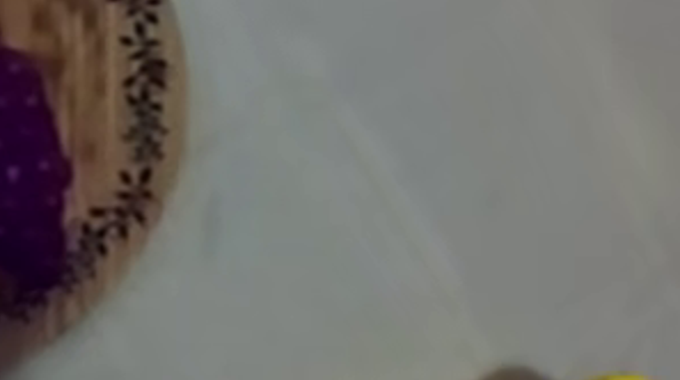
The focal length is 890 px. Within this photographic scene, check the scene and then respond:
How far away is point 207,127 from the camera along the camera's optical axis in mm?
450

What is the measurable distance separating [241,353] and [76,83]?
0.507 ft

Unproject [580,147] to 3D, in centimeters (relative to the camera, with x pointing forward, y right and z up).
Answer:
(58.6, 16.2, 2.9)

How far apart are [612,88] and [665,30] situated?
0.196 feet

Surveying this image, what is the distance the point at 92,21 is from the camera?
428 millimetres

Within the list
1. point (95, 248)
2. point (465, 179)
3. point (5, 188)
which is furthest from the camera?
point (465, 179)

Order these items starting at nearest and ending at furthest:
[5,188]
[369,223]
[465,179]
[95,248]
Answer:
[5,188] → [95,248] → [369,223] → [465,179]

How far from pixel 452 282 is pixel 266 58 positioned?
0.535ft

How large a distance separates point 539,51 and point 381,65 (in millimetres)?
133

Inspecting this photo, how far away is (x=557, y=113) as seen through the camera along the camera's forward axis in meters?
0.582

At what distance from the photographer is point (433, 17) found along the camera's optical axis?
549mm

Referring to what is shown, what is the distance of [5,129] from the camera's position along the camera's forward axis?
35.0 centimetres

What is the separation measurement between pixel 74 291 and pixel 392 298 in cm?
17.7

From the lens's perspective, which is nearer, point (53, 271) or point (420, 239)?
point (53, 271)

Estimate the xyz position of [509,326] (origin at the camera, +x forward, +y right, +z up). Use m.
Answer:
(0.517, 0.101, -0.080)

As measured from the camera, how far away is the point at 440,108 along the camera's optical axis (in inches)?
20.93

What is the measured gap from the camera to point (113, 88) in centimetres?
42.3

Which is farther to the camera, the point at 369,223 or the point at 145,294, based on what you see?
the point at 369,223

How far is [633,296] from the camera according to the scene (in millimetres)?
578

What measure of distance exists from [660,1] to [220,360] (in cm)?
35.7

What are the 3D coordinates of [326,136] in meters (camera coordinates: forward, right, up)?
(0.486, -0.008, 0.029)

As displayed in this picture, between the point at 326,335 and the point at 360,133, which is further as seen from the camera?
the point at 360,133

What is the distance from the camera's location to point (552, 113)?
58.0 centimetres
